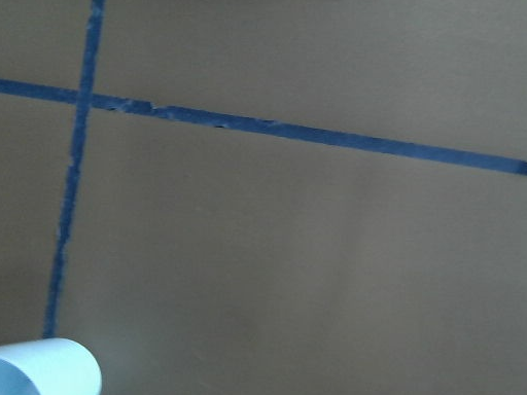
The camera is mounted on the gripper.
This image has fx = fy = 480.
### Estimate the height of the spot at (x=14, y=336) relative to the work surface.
It's 0.000 m up.

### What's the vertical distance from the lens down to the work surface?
The camera is at 0.327 m.

